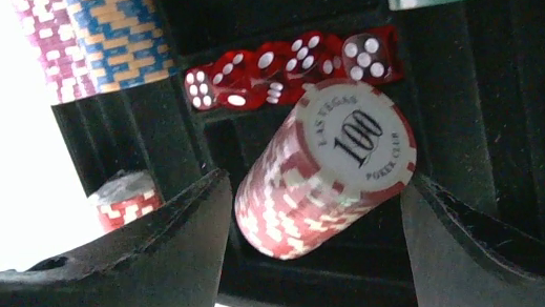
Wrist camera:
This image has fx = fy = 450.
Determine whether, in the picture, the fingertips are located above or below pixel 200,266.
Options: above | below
above
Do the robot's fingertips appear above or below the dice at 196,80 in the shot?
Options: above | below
below
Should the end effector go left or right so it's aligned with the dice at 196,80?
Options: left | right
left
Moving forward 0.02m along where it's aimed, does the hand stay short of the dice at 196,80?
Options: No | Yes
Yes
